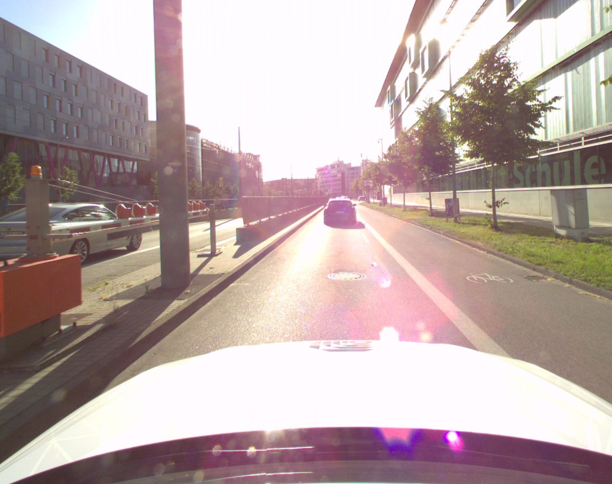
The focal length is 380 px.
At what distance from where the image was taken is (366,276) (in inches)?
289

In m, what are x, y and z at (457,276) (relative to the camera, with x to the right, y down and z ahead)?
(2.86, 0.62, 7.07)

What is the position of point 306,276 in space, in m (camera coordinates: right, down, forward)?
(0.06, 0.64, 7.49)

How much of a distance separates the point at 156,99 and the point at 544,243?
9499 millimetres

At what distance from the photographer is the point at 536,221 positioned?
50.0 feet

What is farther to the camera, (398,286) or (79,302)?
(398,286)

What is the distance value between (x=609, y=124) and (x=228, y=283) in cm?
1574

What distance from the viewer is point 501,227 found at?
534 inches

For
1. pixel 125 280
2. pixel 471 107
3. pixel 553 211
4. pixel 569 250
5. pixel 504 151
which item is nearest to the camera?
pixel 125 280

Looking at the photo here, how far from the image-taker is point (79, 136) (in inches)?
2794

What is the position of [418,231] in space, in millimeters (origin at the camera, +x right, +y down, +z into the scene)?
(4655, -421, 15273)

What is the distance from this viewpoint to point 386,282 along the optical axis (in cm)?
681

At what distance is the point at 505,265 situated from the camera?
7.94m

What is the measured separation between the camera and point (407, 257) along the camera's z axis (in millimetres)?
9323

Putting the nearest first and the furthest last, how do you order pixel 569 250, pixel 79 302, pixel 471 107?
pixel 79 302 < pixel 569 250 < pixel 471 107

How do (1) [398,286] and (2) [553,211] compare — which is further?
(2) [553,211]

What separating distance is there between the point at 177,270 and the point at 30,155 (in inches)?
2760

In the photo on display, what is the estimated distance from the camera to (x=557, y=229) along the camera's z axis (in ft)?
35.6

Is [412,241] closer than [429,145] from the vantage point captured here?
Yes

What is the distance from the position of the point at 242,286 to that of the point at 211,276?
0.74 meters

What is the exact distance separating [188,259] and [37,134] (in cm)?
6970

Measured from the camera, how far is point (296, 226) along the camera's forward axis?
18314 mm

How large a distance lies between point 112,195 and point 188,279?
84.7 m
